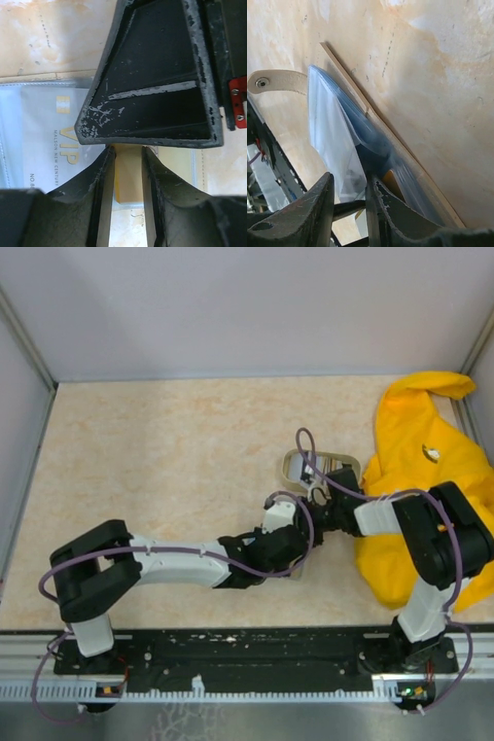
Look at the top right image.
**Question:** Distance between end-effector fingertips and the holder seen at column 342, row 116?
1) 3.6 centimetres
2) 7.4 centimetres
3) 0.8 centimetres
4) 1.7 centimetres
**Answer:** 1)

